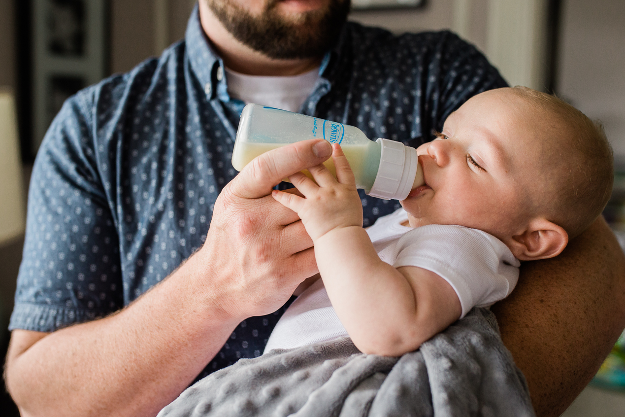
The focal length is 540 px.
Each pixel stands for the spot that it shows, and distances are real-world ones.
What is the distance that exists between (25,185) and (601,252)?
6.74ft

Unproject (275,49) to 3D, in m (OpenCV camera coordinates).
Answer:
(-0.08, -0.32, 1.10)

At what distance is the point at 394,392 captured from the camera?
2.16 feet

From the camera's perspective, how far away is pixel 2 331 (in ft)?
5.49

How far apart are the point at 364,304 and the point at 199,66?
68cm

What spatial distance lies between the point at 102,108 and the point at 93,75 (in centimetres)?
142

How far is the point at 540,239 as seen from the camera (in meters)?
0.94

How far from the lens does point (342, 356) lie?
792mm

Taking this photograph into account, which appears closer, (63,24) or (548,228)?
(548,228)

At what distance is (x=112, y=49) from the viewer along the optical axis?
2.55 m

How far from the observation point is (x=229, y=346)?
1024 mm

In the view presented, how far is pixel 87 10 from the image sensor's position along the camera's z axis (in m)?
2.31

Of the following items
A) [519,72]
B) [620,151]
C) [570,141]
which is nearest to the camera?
[570,141]

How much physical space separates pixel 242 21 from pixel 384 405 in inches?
30.9

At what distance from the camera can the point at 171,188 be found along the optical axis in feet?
3.46

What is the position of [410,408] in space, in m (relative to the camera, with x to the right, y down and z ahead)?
(0.12, 0.24, 0.66)

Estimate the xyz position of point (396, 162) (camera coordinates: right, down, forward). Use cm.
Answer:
(13, -7, 80)

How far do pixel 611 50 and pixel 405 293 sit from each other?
6.86 metres

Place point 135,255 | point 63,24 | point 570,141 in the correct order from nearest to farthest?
point 570,141 → point 135,255 → point 63,24

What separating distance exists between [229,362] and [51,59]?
1.68 meters

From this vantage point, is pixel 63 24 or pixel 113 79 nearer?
pixel 113 79

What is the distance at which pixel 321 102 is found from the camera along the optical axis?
3.70ft

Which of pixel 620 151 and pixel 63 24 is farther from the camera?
pixel 620 151
